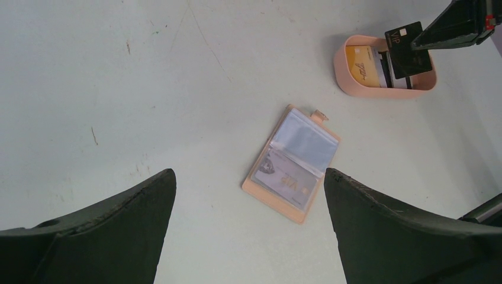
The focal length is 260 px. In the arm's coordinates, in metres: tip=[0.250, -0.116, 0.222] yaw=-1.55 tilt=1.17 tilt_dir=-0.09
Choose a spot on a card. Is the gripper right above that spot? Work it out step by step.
Card: pixel (412, 63)
Going straight down, the gripper lands at: (213, 197)
Error right in the image ≈ 0.320 m
Error up in the image ≈ 0.219 m
Image right, in the arm's axes = (cos(yaw), sin(yaw)) = (cos(-1.55), sin(-1.55)) = (0.021, -1.000)
Image up, in the arm's axes = (-sin(yaw), cos(yaw)) = (1.000, 0.021)
Move = error right × image right + error up × image up = 0.320 × (0.021, -1.000) + 0.219 × (1.000, 0.021) = (0.226, -0.315) m
New position = tip + move = (0.250, -0.116) + (0.226, -0.315) = (0.476, -0.431) m
Distance to move = √(0.226² + (-0.315)²) = 0.388 m
Lined up (within 0.02 m)? 0.388 ≥ 0.02, so no
